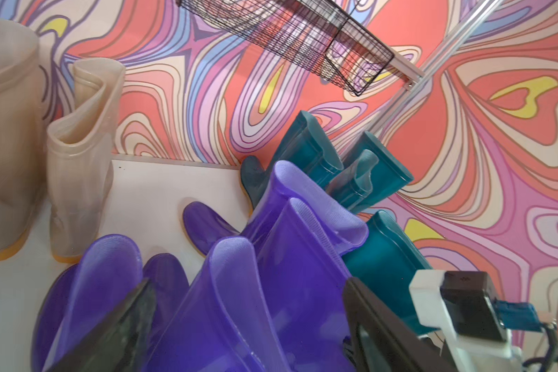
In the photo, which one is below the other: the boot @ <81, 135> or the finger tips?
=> the finger tips
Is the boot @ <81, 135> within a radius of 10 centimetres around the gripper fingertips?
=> no
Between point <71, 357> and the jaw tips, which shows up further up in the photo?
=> the jaw tips
